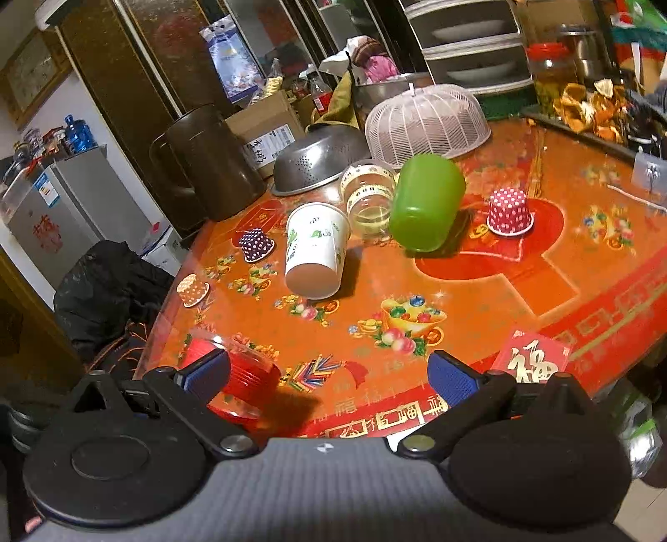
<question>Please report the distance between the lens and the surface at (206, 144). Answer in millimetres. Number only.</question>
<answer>586</answer>
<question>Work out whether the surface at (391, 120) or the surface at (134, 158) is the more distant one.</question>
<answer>surface at (134, 158)</answer>
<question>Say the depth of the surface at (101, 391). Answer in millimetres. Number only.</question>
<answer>68</answer>
